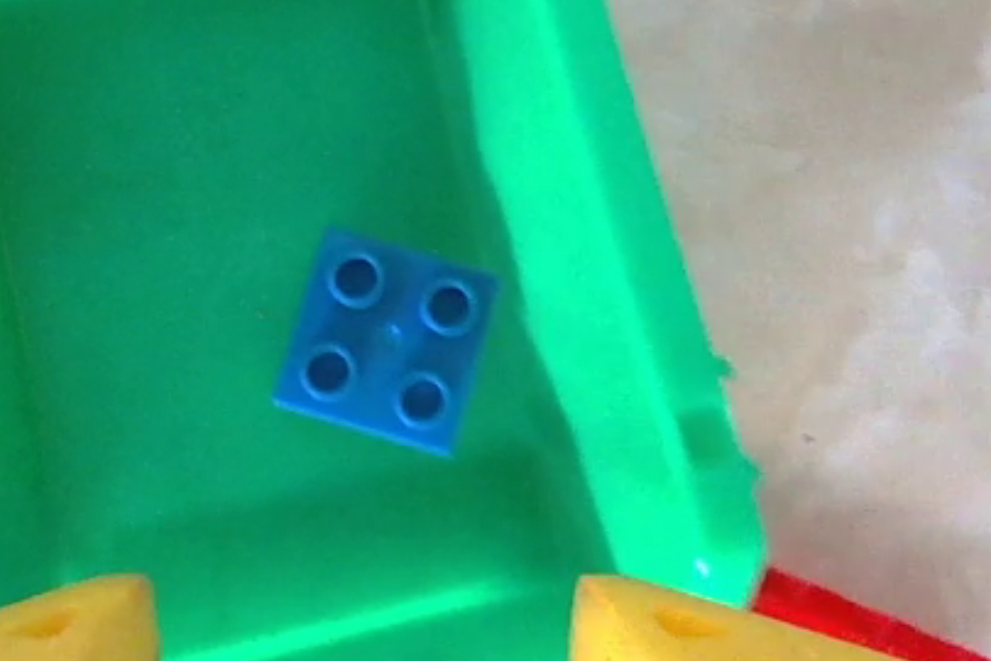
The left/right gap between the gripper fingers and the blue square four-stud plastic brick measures 0.4 centimetres to the right.
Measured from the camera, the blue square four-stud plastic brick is 16.1 centimetres away.
